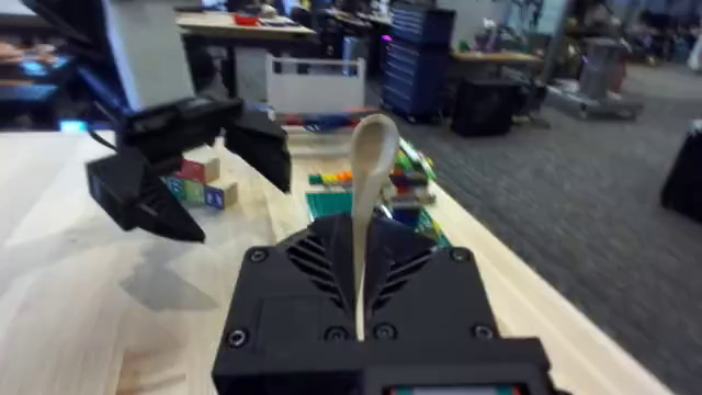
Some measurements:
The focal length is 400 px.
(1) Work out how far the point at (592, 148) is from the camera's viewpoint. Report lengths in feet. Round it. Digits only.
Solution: 12
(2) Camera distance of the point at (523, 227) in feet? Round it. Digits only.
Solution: 7
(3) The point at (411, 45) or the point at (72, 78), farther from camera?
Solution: point at (411, 45)
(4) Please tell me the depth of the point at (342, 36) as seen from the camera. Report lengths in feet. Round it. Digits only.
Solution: 13
